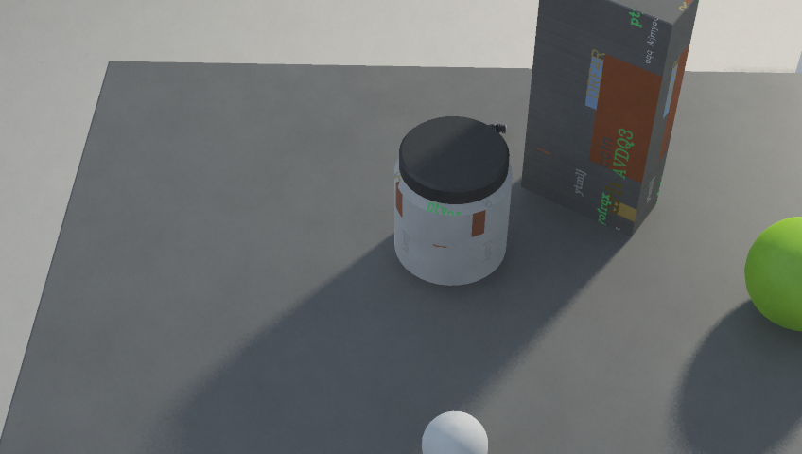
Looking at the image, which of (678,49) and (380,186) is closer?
(678,49)

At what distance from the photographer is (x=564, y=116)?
34.42 inches

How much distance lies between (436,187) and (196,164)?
0.763 feet

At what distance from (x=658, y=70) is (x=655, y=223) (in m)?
0.154

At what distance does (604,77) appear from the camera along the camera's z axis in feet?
2.725

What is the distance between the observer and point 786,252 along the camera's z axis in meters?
0.813

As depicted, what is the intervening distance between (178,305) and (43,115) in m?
1.198

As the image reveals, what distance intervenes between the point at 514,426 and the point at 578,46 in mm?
247

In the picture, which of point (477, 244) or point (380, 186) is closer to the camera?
point (477, 244)

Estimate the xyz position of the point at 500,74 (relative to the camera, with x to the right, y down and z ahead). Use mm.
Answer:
(81, -124, 1035)

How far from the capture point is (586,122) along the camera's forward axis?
865 millimetres

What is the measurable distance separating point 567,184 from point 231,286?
24.9 centimetres

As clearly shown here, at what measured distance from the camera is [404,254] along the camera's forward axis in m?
0.874

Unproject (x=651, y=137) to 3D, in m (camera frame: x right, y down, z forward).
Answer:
(0.165, -0.059, 0.841)

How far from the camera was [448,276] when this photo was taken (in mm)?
865

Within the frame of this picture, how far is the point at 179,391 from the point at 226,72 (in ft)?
1.041

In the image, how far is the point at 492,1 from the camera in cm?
217.5

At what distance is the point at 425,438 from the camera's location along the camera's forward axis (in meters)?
0.759

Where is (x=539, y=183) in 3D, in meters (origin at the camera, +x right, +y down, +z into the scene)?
(0.101, -0.032, 0.930)

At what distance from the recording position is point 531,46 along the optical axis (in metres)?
2.091

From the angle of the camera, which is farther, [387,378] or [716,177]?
[716,177]
